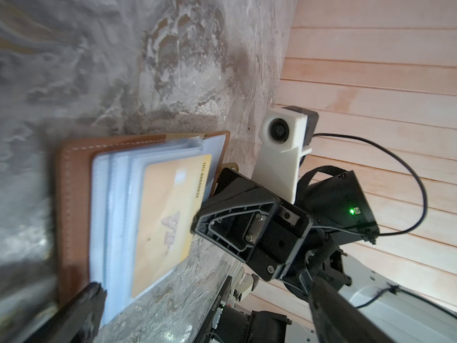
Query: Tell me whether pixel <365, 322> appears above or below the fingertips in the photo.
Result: below
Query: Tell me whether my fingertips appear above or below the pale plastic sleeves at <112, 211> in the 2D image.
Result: below
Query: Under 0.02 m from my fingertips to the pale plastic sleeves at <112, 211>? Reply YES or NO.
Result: NO
